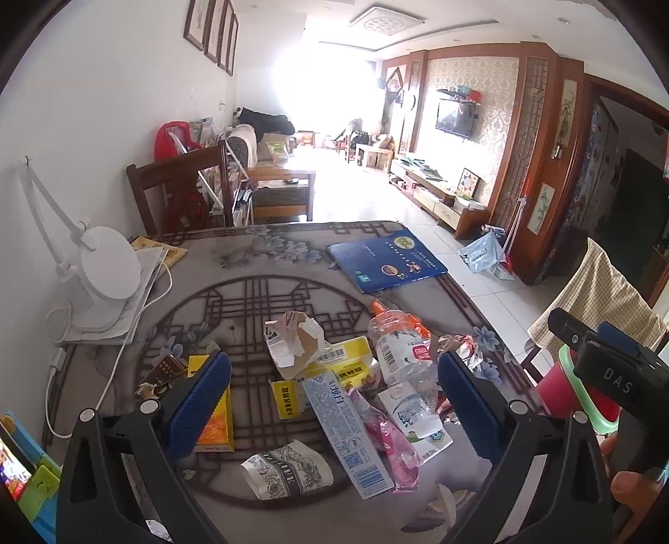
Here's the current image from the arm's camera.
Prompt: Which sits further from the lens, the torn white carton at (293, 343) or the long blue-and-white box at (347, 431)?
Response: torn white carton

Prompt: How far is the spot at (243, 157) from where the picture was taken? Answer in cm.
Response: 173.1

Prompt: Distance of the tabletop at (234, 268) from camera < 80 cm?
Response: yes

